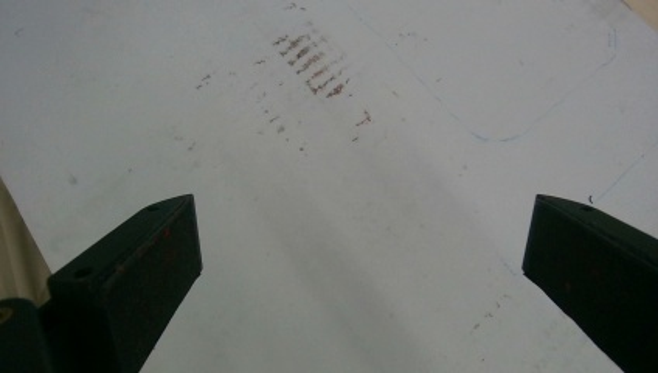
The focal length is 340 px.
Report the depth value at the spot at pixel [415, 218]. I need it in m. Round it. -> 0.24 m
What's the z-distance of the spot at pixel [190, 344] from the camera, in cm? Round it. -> 22 cm
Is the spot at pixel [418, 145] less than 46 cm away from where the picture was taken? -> yes
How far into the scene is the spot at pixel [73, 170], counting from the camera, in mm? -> 249 mm
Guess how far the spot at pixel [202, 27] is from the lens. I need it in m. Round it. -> 0.28 m
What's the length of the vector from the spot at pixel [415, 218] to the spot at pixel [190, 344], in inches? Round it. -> 7 in
